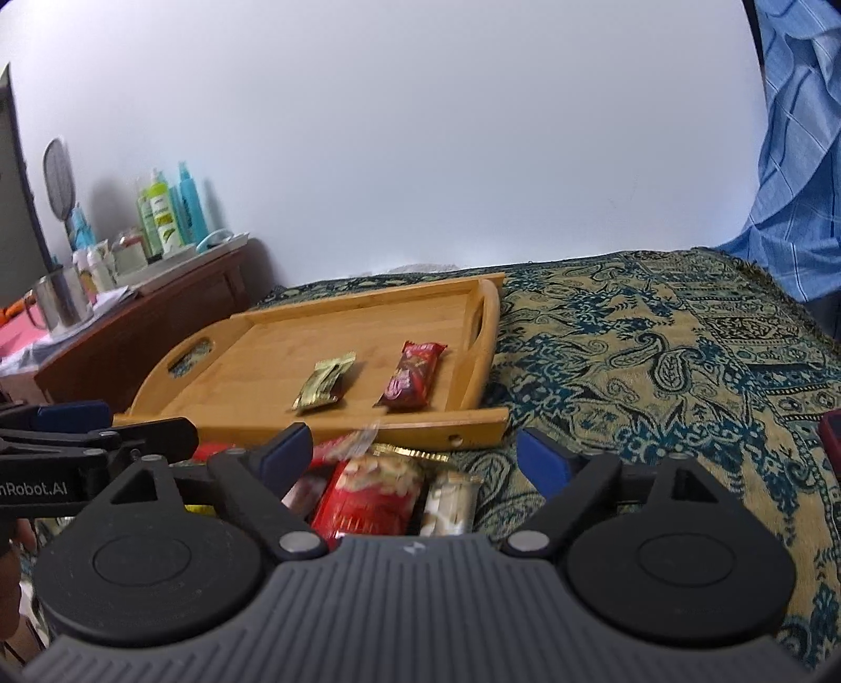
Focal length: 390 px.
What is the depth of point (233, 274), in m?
0.680
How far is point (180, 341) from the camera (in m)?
0.554
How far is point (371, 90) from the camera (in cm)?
56.7
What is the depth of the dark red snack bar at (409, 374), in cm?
28.7
